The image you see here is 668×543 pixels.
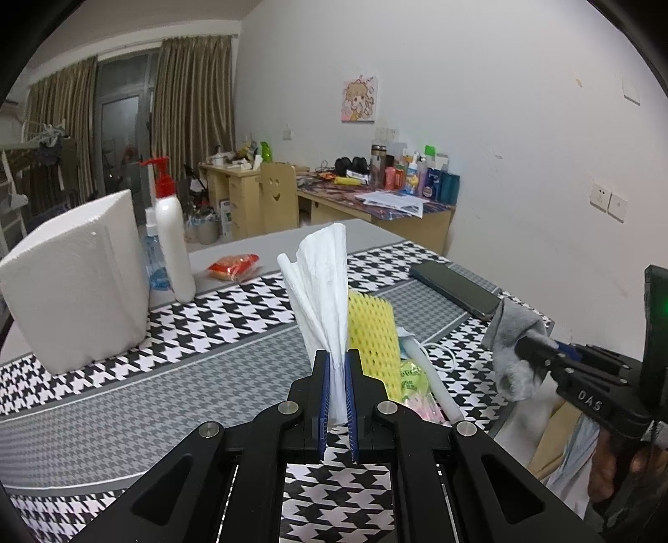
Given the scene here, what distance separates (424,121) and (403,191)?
402mm

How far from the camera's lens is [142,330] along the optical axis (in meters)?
0.24

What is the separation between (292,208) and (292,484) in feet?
3.51

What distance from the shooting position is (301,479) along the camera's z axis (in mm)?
153

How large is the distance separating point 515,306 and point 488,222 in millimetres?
993

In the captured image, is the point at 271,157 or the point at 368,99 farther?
the point at 271,157

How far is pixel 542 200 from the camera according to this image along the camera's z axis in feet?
2.41

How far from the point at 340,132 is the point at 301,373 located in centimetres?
168.5

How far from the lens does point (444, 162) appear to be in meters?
1.02

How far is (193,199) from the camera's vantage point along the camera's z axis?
2.61 meters

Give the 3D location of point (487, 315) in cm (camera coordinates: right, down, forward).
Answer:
(21.7, 3.6, 32.4)

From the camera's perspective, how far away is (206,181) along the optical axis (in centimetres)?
258.2

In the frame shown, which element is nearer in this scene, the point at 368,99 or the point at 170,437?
the point at 170,437

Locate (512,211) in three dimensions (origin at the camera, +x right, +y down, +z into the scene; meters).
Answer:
(0.743, -0.333, 0.861)

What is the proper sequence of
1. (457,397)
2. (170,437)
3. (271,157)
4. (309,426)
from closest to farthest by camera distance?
(309,426) < (170,437) < (457,397) < (271,157)

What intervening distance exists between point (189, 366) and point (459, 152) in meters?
1.24

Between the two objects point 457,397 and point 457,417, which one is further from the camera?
point 457,397

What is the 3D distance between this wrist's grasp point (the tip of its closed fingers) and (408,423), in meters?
0.06

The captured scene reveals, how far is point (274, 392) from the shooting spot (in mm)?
220

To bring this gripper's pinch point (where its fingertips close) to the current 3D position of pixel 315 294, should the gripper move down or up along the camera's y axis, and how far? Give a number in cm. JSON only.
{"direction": "up", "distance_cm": 3.3}

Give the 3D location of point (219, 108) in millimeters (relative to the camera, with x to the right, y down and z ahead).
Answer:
(-1622, -2536, 2643)

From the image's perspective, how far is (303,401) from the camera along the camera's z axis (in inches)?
3.41

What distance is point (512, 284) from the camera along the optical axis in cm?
95.3

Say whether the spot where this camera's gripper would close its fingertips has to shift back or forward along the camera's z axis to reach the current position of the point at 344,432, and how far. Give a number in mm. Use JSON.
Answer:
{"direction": "forward", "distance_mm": 60}

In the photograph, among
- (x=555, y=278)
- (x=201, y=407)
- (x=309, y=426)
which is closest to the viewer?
(x=309, y=426)

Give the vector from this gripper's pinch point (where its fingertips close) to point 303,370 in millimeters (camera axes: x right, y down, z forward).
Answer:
(-32, 44, 116)

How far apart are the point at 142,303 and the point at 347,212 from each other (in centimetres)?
69.2
